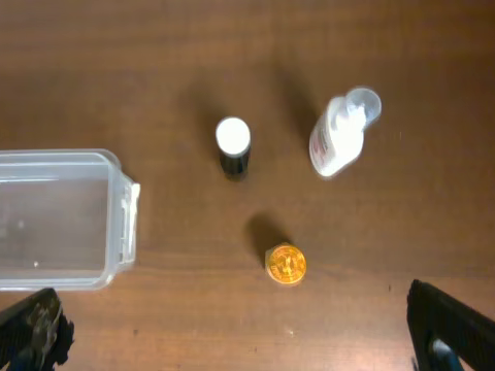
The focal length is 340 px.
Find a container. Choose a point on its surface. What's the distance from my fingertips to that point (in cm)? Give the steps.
Where the fingertips would meet: pixel (220, 307), depth ≈ 9.5 cm
Container: pixel (15, 217), depth ≈ 42.3 cm
Forward = object depth - fingertip depth = 42.3 - 9.5 = 32.8 cm
Right of the fingertips ≈ -26.1 cm
Down from the fingertips ≈ 0.8 cm
Straight-line distance = √(forward² + right² + down²) = √(32.8² + (-26.1)² + 0.8²) = 41.9 cm
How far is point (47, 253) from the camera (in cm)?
41.3
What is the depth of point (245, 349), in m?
0.38
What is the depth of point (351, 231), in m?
0.40
